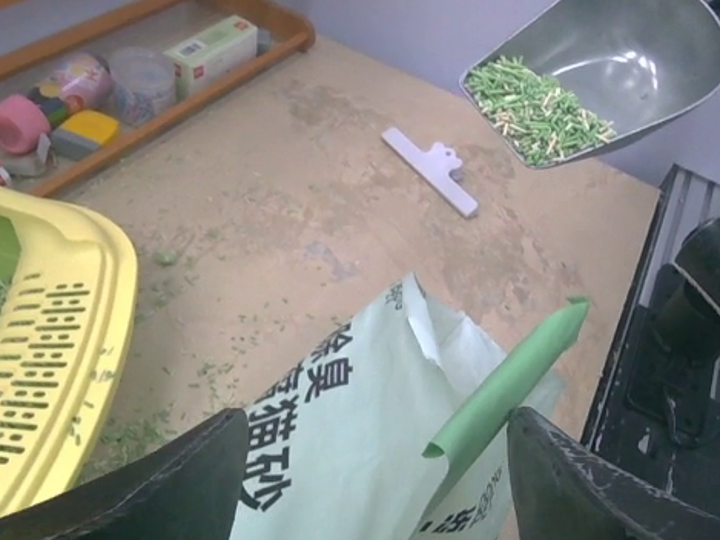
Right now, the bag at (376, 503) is 8.3 centimeters from the gripper tips.
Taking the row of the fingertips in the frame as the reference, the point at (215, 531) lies below it.
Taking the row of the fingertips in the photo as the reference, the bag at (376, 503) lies below it.
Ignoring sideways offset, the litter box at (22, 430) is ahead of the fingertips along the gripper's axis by 8.4 centimeters.
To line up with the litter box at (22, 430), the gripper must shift left.
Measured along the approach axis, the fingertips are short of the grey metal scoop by 22.3 centimeters.
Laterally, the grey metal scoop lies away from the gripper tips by 12.0 centimeters to the right.
